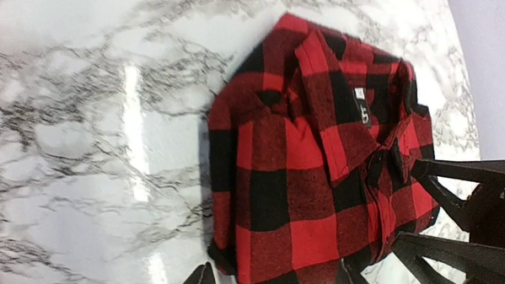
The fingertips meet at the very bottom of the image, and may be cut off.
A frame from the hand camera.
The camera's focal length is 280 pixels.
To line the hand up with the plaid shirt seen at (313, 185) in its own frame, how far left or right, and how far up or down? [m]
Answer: Go 0.027 meters to the right and 0.029 meters down.
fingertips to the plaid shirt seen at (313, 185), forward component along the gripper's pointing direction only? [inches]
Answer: About 3.9 inches along the axis.
